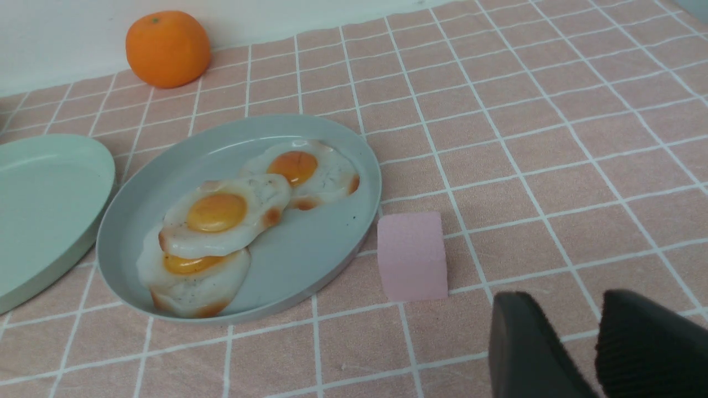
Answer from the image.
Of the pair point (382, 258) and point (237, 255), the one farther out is point (237, 255).
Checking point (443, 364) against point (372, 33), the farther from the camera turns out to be point (372, 33).
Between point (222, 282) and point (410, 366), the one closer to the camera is point (410, 366).
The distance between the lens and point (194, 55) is 47.3 centimeters.
